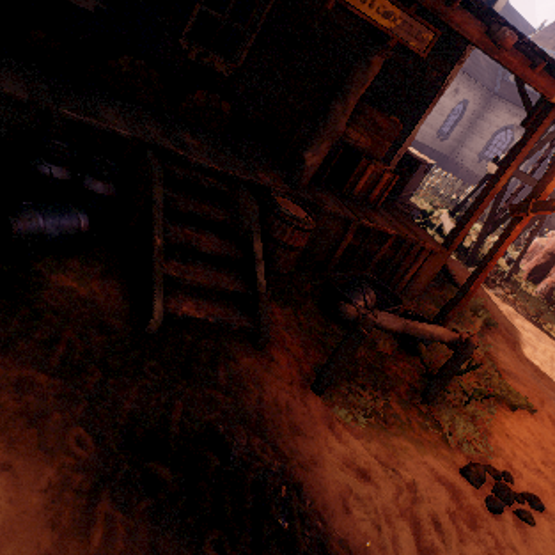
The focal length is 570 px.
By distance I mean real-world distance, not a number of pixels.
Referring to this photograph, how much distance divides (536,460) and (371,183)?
3929mm

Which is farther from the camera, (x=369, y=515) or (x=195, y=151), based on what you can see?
(x=195, y=151)

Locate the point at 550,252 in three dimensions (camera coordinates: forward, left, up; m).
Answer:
(15.57, -7.08, 0.74)

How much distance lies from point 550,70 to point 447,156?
25690 mm

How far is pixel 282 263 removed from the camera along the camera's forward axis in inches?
245

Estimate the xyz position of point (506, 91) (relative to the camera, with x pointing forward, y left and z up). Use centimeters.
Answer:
(3041, -1199, 998)

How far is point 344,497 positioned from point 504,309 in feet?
27.7

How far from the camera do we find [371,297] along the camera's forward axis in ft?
23.3

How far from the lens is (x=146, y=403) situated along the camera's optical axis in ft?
13.1

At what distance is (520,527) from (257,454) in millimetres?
2701

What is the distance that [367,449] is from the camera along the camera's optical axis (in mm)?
5052

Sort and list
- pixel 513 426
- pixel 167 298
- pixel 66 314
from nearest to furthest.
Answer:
pixel 66 314, pixel 167 298, pixel 513 426

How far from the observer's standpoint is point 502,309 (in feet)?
38.3

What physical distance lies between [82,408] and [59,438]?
30 cm

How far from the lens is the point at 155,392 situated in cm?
414

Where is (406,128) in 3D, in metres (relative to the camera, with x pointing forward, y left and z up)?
(9.44, -2.11, 2.51)

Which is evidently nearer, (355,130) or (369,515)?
(369,515)

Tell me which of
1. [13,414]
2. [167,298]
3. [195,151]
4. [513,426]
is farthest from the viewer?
[513,426]

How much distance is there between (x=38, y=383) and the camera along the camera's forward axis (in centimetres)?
357

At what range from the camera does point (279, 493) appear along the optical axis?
4.02 meters

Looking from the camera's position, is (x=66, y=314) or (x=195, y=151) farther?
(x=195, y=151)

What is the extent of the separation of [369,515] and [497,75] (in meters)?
31.8

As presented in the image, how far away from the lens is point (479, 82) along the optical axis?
2906 centimetres
